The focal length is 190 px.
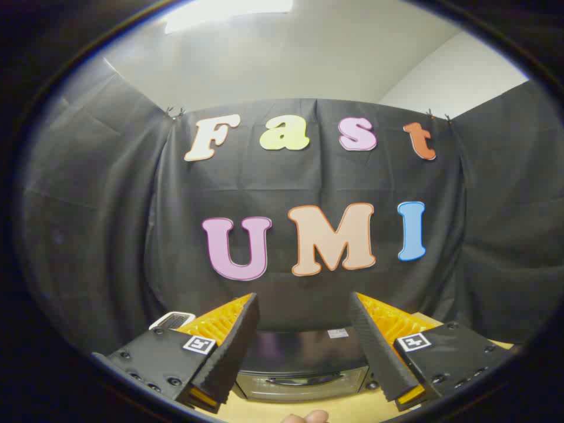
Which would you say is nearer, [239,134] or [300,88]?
[239,134]

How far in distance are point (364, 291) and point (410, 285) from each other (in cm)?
23.9

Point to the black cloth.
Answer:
(104, 235)

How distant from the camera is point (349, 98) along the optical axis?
199.6 centimetres

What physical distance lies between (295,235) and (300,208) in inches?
4.78

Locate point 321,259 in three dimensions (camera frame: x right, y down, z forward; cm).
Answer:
(15.1, 21.6, 71.2)

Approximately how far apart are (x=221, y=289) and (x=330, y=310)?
466 mm

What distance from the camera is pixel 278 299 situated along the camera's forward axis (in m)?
0.697

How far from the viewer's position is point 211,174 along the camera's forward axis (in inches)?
32.19

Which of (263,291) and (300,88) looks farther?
(300,88)

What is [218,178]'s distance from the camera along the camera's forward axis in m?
0.810

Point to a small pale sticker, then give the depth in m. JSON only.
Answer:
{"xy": [337, 333], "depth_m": 0.554}

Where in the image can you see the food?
(306, 417)

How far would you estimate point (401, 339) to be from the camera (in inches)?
2.15

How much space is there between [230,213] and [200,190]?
0.199m

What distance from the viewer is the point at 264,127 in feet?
2.766

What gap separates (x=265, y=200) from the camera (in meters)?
0.767

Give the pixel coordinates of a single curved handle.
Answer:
(302, 380)

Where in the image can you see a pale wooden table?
[348, 408]

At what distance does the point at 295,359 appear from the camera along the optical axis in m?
0.413

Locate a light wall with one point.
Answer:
(309,53)

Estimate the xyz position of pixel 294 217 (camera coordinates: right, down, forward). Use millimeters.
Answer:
(48, 27, 738)
